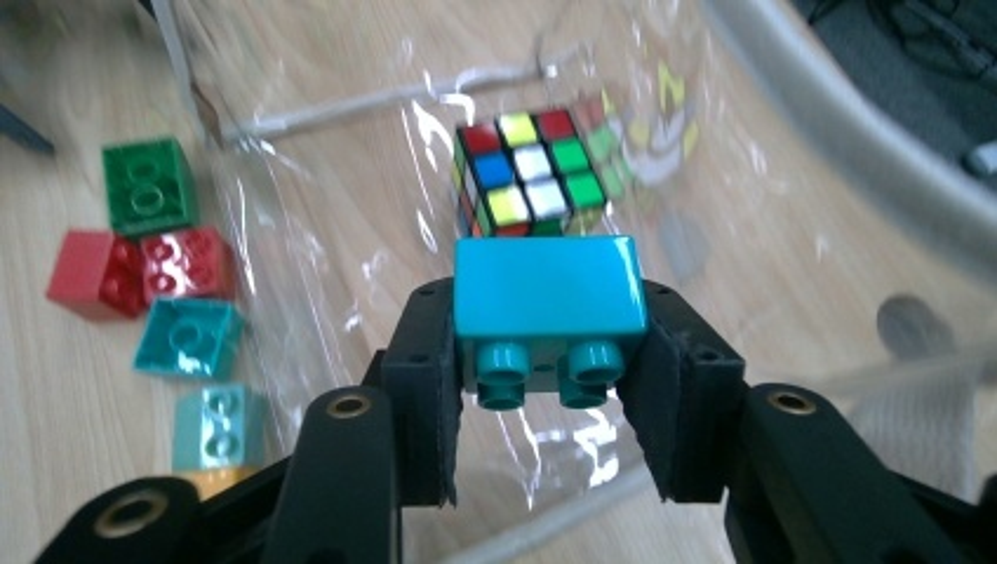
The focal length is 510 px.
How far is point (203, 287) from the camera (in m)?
0.224
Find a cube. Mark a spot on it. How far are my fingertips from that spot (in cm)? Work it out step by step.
Where the fingertips would meet: at (538, 312), depth ≈ 11.2 cm
Cube: at (95, 283), depth ≈ 20.7 cm
Ahead = object depth - fingertip depth = 20.7 - 11.2 = 9.5 cm
Right of the fingertips ≈ -17.3 cm
Down from the fingertips ≈ -0.6 cm
Total distance = √(ahead² + right² + down²) = √(9.5² + (-17.3)² + (-0.6)²) = 19.7 cm
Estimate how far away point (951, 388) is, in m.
0.290
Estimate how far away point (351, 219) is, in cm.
26.8
